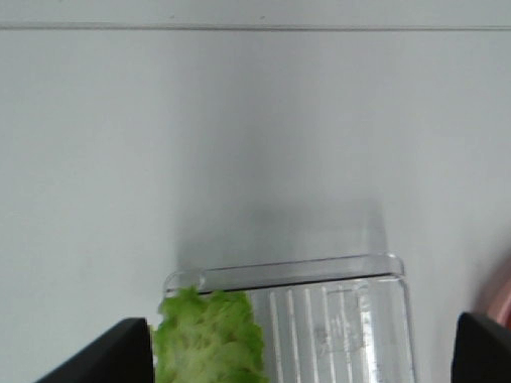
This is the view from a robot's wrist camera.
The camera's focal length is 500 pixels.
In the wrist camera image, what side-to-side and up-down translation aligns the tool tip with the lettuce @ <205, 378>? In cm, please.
left: 5.3; down: 11.3
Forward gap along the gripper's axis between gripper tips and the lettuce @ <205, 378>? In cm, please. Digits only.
13.3
